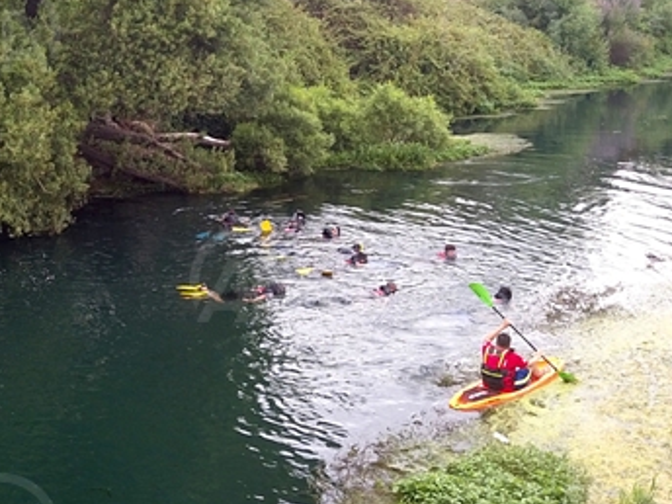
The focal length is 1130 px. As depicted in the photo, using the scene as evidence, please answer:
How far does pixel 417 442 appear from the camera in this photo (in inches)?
734

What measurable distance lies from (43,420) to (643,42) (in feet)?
191

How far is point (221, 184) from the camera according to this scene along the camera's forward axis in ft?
117

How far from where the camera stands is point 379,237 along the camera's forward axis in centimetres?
3106

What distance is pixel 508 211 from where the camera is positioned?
114 feet

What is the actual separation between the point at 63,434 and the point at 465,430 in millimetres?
6715

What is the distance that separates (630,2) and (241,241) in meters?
48.5

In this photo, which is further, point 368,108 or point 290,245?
point 368,108

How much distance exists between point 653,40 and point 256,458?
5986 cm

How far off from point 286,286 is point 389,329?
11.2ft

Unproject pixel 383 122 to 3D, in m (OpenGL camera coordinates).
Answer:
(1.60, 4.64, -41.53)

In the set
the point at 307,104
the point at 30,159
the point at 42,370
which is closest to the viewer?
the point at 42,370

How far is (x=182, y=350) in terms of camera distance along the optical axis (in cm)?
2245

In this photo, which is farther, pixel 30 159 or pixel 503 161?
pixel 503 161

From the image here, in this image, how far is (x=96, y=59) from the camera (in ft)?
96.2

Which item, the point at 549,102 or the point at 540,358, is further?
the point at 549,102

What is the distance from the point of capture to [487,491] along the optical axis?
1619 centimetres

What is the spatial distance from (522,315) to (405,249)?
5496 mm

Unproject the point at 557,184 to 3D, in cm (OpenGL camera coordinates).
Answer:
(721, 218, -3893)

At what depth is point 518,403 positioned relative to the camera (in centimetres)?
2001

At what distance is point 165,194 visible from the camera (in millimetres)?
34988

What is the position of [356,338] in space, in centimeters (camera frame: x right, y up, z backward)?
(37, -180, -2330)

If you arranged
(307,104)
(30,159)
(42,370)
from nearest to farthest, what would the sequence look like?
(42,370) < (30,159) < (307,104)
